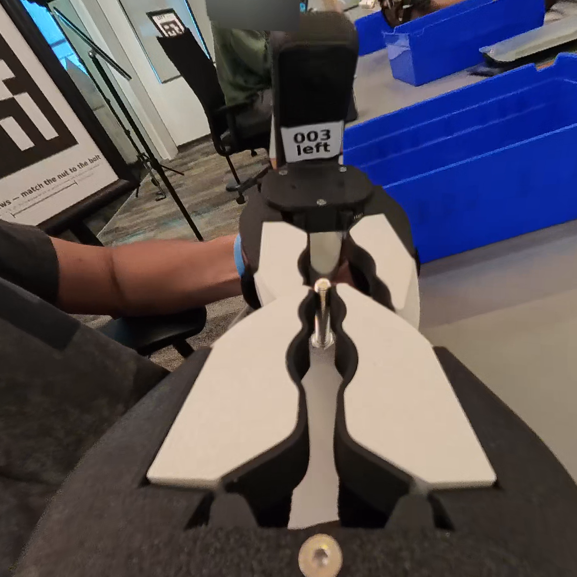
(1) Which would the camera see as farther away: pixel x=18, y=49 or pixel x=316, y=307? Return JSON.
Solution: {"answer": "pixel x=18, y=49"}
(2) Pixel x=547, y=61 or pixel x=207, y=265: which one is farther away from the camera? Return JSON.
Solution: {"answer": "pixel x=547, y=61"}
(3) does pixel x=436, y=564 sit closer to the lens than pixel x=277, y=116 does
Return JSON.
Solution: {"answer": true}
